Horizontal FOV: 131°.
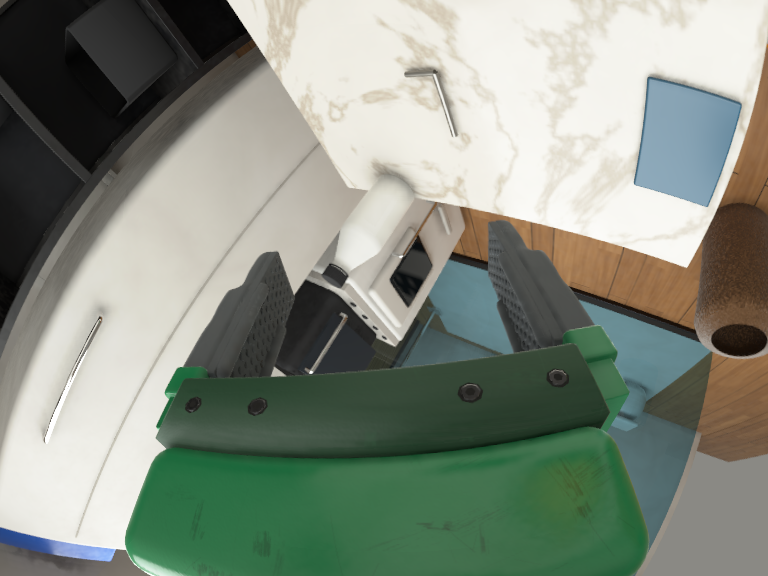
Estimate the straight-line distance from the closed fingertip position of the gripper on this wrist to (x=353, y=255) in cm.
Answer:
34.8

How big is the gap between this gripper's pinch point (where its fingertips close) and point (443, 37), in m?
0.273

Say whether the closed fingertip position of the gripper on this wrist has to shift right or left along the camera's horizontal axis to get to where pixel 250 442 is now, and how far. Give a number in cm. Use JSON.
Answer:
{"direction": "left", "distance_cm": 2.6}

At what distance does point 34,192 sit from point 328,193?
98.4cm

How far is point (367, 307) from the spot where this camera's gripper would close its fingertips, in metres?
1.329

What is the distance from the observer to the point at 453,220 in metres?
1.870

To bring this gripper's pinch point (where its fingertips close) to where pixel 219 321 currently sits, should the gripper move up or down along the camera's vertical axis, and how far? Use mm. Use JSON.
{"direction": "down", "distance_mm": 24}

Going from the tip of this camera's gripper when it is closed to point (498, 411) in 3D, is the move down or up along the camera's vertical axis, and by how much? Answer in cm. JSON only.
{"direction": "down", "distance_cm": 3.4}

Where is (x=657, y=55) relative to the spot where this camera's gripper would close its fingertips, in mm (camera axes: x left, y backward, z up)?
(-222, -8, 177)

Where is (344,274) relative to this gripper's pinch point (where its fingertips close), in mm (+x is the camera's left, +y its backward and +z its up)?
(59, -341, 8)

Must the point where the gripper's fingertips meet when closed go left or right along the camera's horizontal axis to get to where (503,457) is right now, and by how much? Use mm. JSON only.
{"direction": "right", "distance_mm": 19}

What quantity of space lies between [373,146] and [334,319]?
3.210 ft

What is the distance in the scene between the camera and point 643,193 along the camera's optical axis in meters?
0.284

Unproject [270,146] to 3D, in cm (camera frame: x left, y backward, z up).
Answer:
(33.2, -88.9, 41.4)

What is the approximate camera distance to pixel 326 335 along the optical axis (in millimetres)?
1374

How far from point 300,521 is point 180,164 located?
0.891m

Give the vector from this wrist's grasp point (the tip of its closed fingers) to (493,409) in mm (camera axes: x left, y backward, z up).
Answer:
(-19, 98, -34)

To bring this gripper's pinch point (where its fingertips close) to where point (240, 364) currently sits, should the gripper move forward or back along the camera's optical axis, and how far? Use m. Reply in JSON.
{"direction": "back", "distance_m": 0.048}

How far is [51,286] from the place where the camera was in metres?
0.671

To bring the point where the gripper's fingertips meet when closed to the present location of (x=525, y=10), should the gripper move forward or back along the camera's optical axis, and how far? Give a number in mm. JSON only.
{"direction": "forward", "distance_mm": 48}
